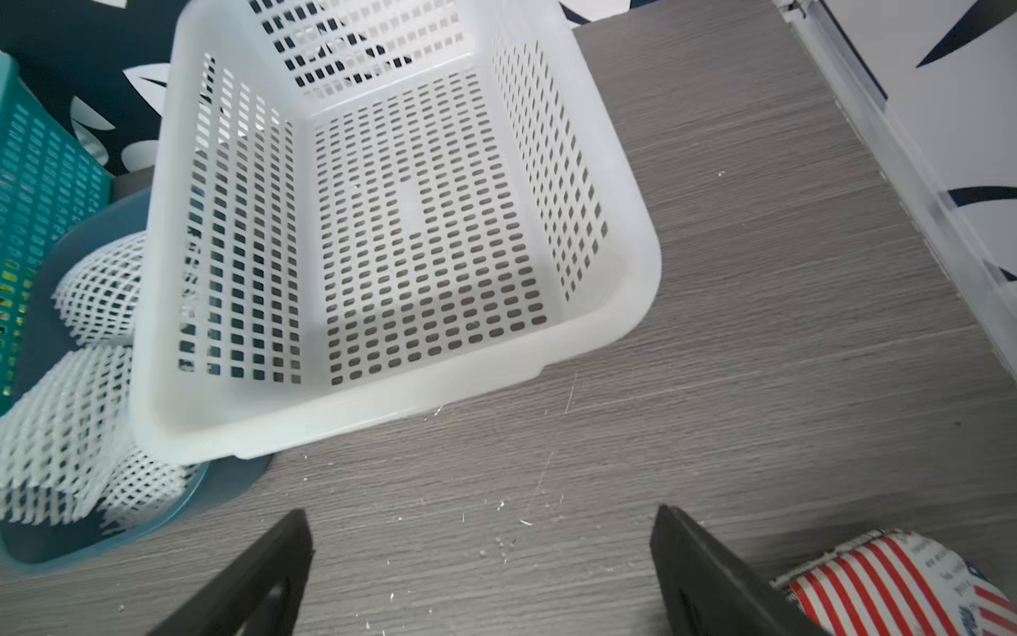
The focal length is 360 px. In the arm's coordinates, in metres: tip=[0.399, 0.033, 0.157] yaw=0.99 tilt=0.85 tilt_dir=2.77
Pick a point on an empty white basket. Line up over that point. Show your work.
Empty white basket: at (385, 407)
Going straight down, the gripper lands at: (544, 492)
Error right in the picture ≈ -0.055 m
Error up in the picture ≈ 0.036 m
Picture right, in the arm's axes = (cos(yaw), sin(yaw)) = (cos(0.99), sin(0.99)) = (0.549, 0.836)
Picture up, in the arm's axes = (-sin(yaw), cos(yaw)) = (-0.836, 0.549)
Move = error right · picture right + error up · picture up = -0.055 · (0.549, 0.836) + 0.036 · (-0.836, 0.549) = (-0.060, -0.026) m
Goal = tip + move = (0.399, 0.033) + (-0.060, -0.026) = (0.339, 0.007) m
Length of the move = √((-0.060)² + (-0.026)²) = 0.065 m
Lined up before moving (within 0.02 m)? 0.065 ≥ 0.02, so no
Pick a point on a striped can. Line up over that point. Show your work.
Striped can: at (902, 583)
Going straight down, the gripper lands at: (544, 492)
Error right in the picture ≈ 0.163 m
Error up in the picture ≈ -0.031 m
Picture right, in the arm's axes = (cos(yaw), sin(yaw)) = (cos(0.99), sin(0.99)) = (0.549, 0.836)
Picture up, in the arm's axes = (-sin(yaw), cos(yaw)) = (-0.836, 0.549)
Move = error right · picture right + error up · picture up = 0.163 · (0.549, 0.836) + (-0.031) · (-0.836, 0.549) = (0.115, 0.119) m
Goal = tip + move = (0.399, 0.033) + (0.115, 0.119) = (0.514, 0.152) m
Length of the move = √(0.115² + 0.119²) = 0.165 m
Lined up before moving (within 0.02 m)? 0.165 ≥ 0.02, so no
